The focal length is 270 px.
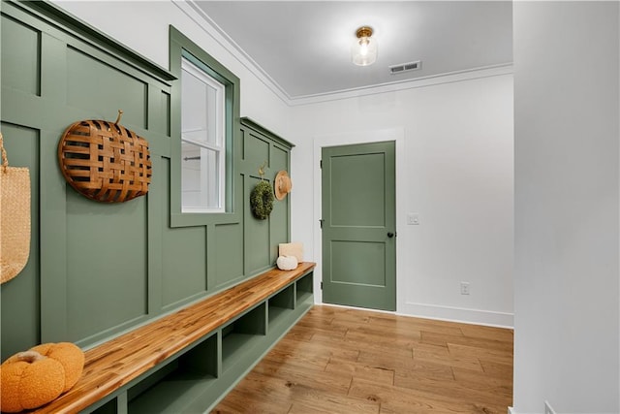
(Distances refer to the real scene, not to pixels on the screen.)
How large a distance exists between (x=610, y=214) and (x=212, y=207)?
7.75 feet

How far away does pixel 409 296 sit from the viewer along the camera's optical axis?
10.3 feet

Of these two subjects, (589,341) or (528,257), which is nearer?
(589,341)

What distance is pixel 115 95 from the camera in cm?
148

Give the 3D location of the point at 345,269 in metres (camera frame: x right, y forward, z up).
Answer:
(0.44, 3.42, -0.77)

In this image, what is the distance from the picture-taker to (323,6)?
203 centimetres

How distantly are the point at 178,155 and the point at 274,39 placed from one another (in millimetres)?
1383

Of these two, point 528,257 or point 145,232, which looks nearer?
point 528,257

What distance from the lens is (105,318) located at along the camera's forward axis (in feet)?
4.63

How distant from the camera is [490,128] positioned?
2.88 metres

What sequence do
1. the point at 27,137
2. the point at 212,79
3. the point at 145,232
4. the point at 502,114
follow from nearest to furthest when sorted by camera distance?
the point at 27,137, the point at 145,232, the point at 212,79, the point at 502,114

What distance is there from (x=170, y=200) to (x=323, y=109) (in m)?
2.39

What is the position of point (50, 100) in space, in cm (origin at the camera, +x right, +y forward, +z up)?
(-113, 119, 46)

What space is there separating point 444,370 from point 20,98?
2887 millimetres

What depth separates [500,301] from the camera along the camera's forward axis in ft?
9.36

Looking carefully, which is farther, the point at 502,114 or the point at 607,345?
the point at 502,114

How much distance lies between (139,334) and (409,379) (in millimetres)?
1774

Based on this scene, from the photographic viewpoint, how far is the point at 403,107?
320 cm

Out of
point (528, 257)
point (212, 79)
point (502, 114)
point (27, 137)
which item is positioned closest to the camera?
point (27, 137)

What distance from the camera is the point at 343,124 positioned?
3449 millimetres

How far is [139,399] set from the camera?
153cm

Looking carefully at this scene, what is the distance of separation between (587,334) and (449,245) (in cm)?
216

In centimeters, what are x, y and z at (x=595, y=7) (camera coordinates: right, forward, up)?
(94, 90, 65)
